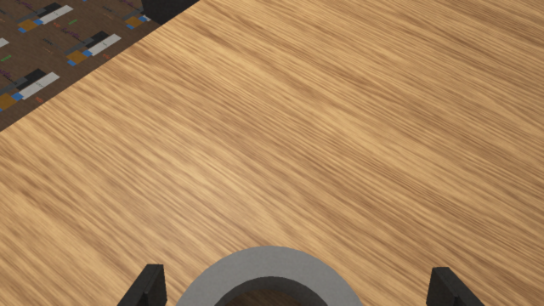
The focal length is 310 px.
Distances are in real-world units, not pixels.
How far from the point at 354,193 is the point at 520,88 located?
0.25 m

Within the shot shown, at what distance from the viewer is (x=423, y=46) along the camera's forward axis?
365 mm

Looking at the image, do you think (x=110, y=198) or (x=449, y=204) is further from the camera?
(x=449, y=204)

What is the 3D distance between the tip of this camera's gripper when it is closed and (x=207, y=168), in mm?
146

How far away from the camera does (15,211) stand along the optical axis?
8.51 inches

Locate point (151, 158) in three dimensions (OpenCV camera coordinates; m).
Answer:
(-0.098, 0.004, 0.249)

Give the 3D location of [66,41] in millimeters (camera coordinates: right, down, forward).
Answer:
(-1032, -562, 1543)

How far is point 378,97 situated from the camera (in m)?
0.31

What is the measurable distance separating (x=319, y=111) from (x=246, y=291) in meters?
0.17

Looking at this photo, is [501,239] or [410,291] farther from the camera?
[501,239]

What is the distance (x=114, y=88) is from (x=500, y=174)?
361 mm

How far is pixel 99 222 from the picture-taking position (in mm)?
218

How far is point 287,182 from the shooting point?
0.25 metres

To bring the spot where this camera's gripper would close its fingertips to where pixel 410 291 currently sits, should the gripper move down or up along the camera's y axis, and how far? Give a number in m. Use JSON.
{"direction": "down", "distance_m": 0.045}

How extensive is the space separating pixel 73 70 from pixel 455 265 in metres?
1.69

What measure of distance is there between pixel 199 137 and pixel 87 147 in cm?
8.8

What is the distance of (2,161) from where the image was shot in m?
0.23

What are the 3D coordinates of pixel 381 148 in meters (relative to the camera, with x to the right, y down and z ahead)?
(0.099, -0.004, 0.279)

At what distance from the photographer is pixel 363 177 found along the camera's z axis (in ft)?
0.86

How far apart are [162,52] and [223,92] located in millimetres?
81

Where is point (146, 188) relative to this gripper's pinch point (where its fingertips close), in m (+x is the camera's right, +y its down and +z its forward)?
(-0.106, -0.026, 0.111)

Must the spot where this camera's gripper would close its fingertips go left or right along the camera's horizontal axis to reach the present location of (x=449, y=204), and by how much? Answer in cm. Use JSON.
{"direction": "right", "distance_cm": 13.8}

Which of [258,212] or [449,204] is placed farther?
[449,204]

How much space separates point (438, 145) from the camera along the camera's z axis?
0.945 ft

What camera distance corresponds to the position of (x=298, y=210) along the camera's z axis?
0.785ft
